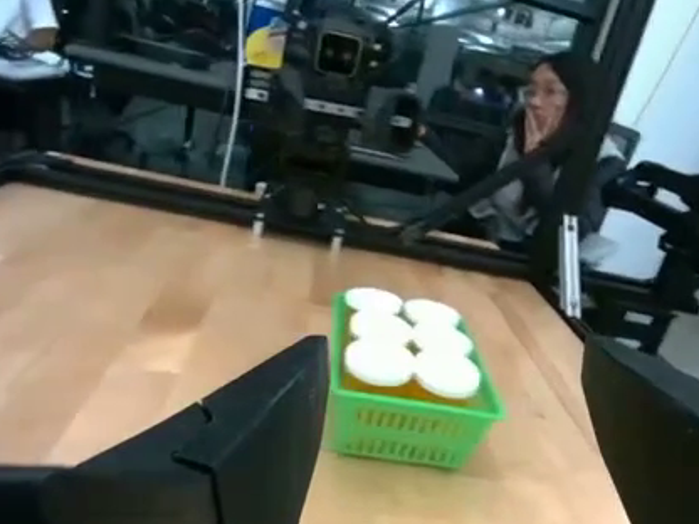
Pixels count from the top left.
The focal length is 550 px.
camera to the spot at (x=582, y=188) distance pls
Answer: Somewhere near 76.4 centimeters.
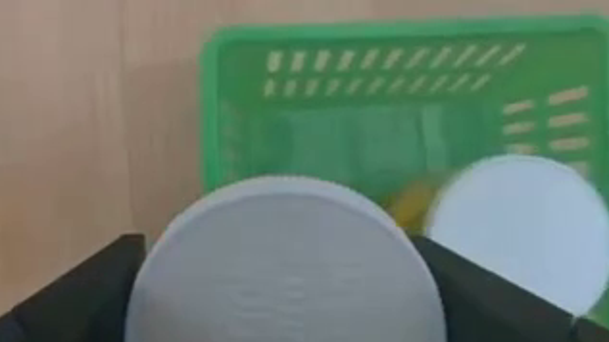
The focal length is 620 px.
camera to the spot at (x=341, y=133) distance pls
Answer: Somewhere near 22.8 centimeters.
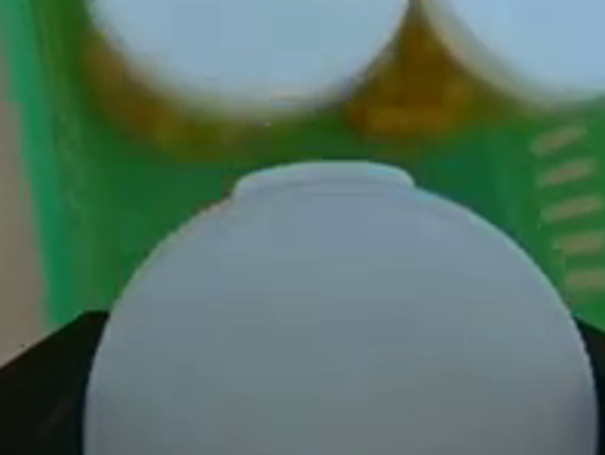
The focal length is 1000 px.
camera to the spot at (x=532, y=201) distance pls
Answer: Somewhere near 20.2 centimeters.
